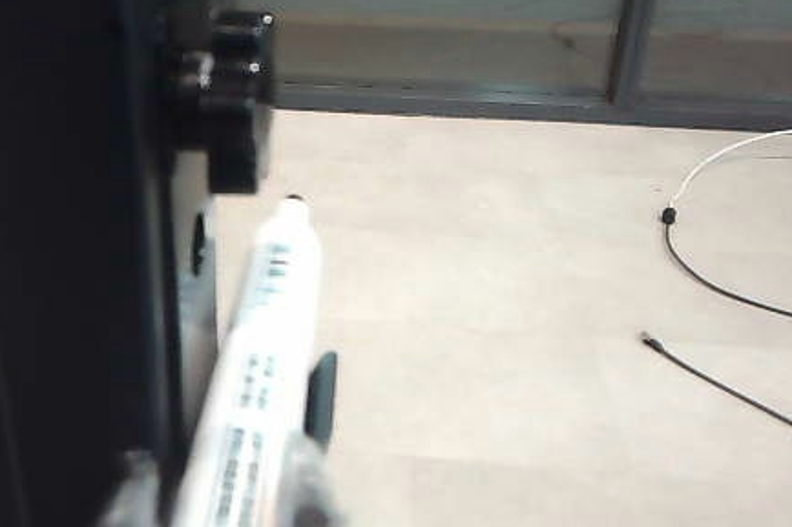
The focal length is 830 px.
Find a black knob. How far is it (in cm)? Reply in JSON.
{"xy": [225, 92], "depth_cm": 9.4}
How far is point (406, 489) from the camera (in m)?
1.13
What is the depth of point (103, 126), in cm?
8.6
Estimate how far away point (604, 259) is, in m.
1.65
